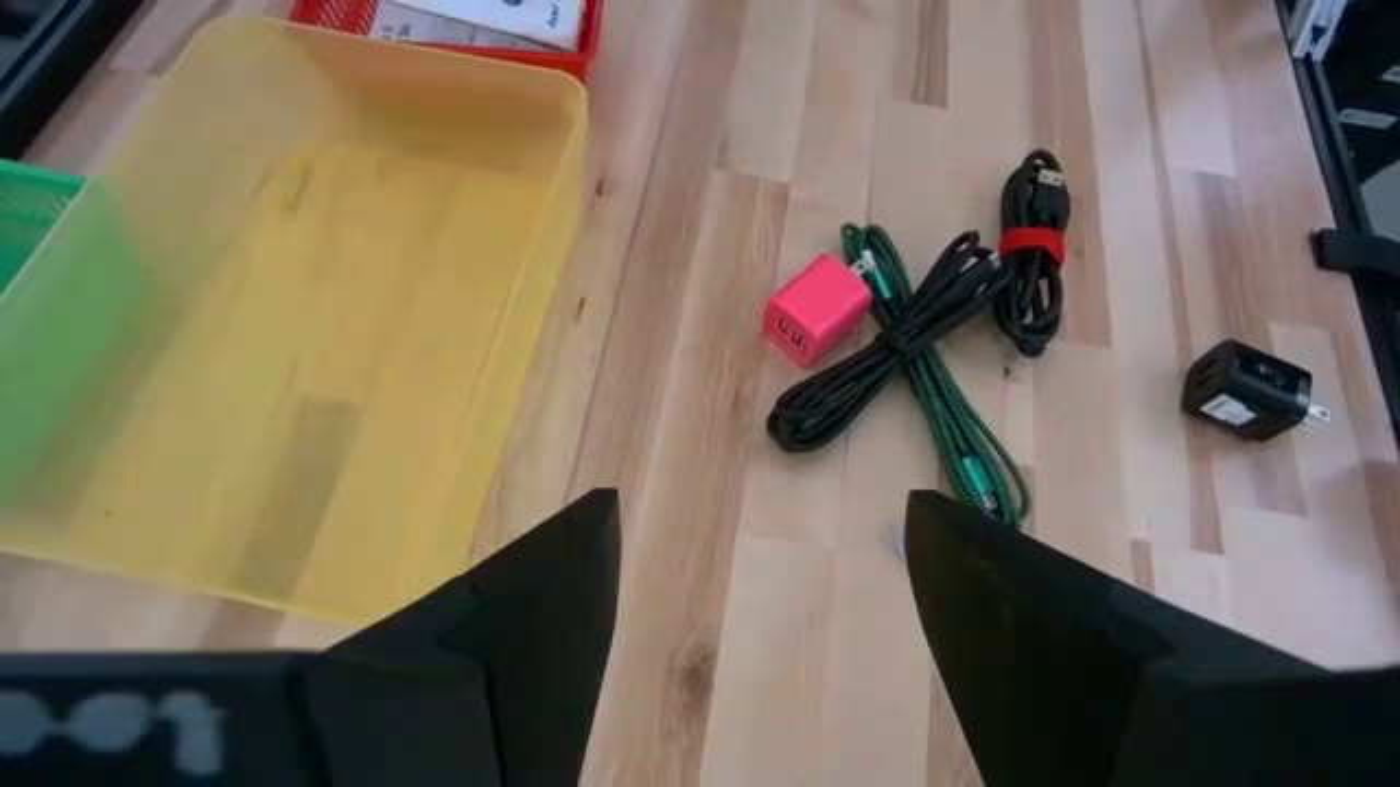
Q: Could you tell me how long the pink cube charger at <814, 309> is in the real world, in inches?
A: ~2.6 inches
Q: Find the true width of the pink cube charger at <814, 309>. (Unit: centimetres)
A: ~3.7 centimetres
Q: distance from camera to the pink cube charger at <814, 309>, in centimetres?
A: ~32.6 centimetres
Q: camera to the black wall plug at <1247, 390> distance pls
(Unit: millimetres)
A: ~325 millimetres
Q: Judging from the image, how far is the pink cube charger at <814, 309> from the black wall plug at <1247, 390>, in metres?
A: ~0.204 metres
